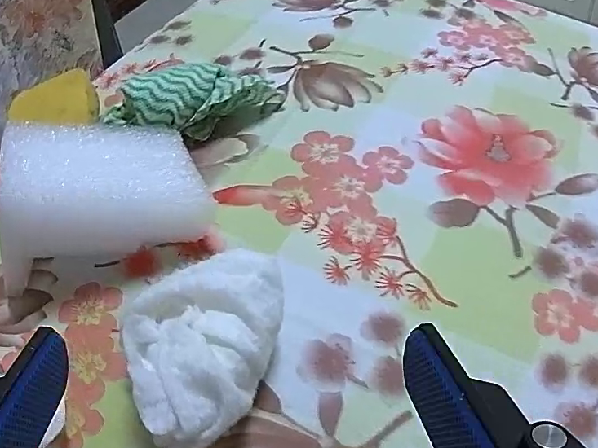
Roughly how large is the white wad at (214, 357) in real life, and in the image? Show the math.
Physical span ≈ 5.1 cm
Edges: (181, 269), (238, 421)
Apparent span = √((238 − 181)² + (421 − 269)²) = 162 px
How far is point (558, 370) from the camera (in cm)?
15.4
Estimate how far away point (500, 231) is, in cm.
20.0
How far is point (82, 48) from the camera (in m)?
0.619
